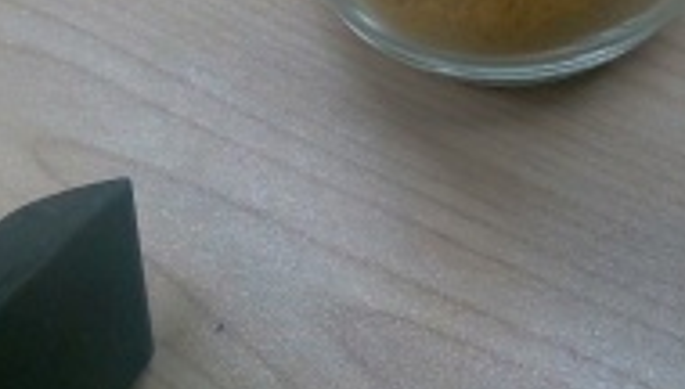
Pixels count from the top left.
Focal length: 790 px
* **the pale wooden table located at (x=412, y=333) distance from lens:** 8.0 cm
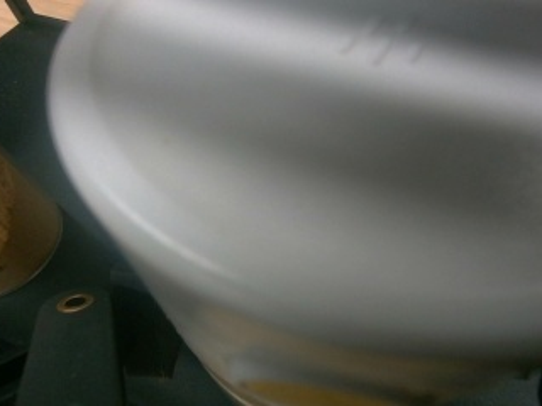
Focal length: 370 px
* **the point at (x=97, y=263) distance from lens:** 17.4 cm
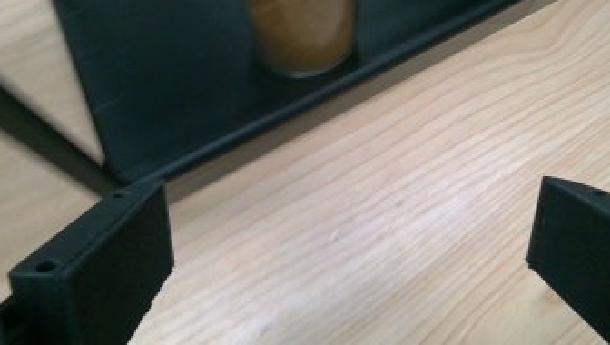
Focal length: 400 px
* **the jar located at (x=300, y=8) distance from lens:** 16.8 cm
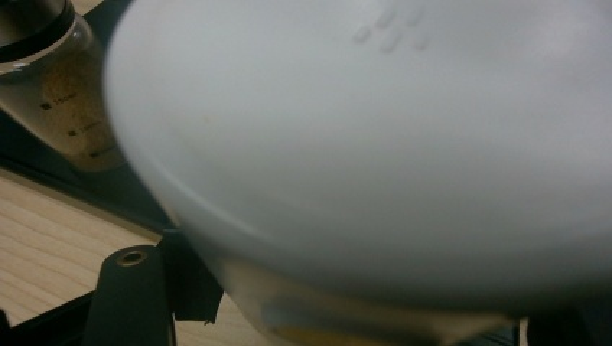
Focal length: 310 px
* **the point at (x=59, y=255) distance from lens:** 16.5 cm
